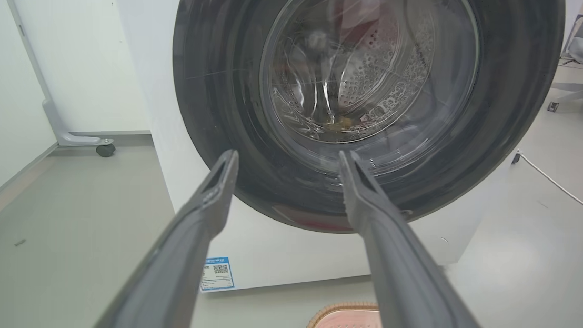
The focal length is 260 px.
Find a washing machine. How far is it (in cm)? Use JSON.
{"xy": [315, 52], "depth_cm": 35.1}
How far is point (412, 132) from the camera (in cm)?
42.7
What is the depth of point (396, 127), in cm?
43.1
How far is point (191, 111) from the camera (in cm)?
33.6
